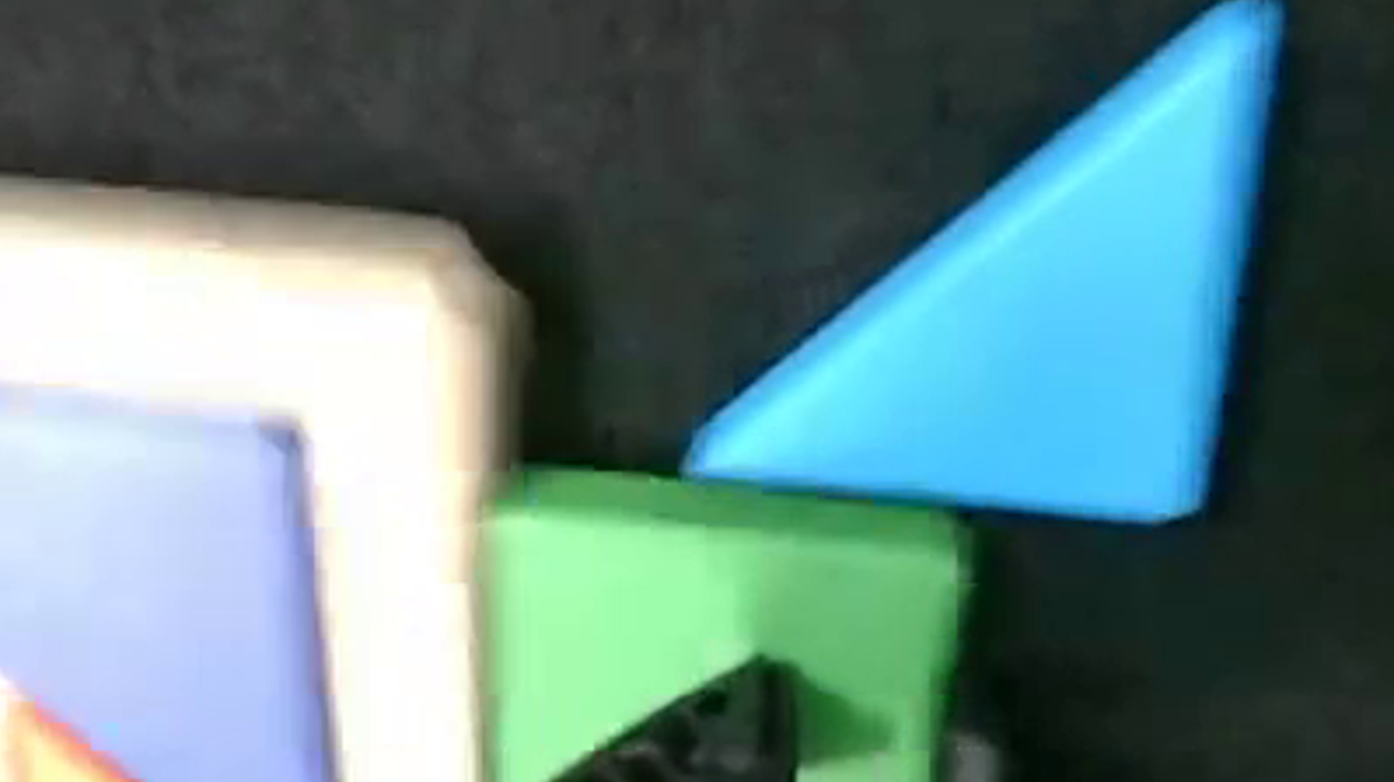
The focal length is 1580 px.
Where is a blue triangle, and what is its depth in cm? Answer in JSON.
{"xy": [1035, 368], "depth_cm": 10.5}
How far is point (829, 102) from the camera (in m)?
0.101
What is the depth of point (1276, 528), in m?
0.114
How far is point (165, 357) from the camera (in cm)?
10.7
